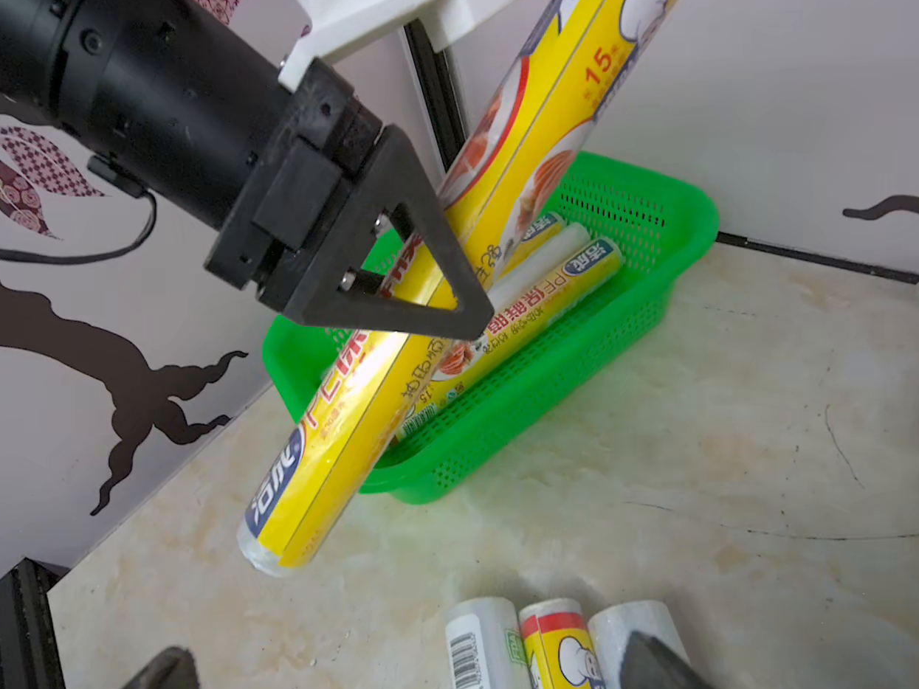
Question: With the outermost yellow roll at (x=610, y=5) as the fixed target, is the barcode moved down or up in the image?
Answer: Up

Question: In the picture, do the jaws of the gripper sit to the left or to the right of the barcode?
Answer: Left

Question: Is the barcode positioned on the right or on the left of the outermost yellow roll, as seen in the image?
Answer: Left

Question: From where the camera sits, is the barcode farther or closer than the outermost yellow roll?
Answer: Farther

